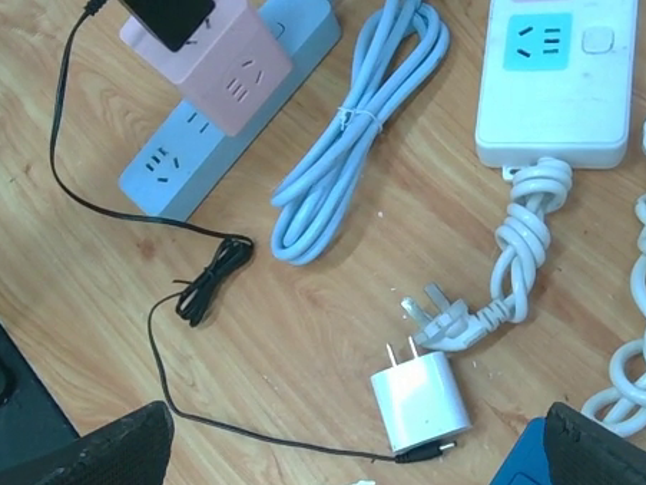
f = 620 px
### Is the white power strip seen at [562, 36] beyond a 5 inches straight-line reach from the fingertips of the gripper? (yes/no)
yes

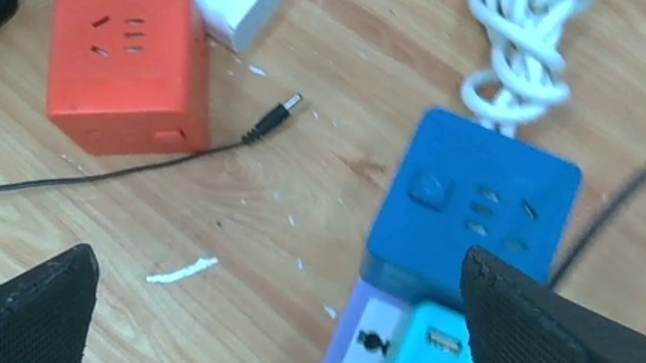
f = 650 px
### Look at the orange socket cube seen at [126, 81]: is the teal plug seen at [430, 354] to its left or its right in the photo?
right

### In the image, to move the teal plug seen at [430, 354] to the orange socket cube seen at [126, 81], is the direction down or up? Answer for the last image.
up

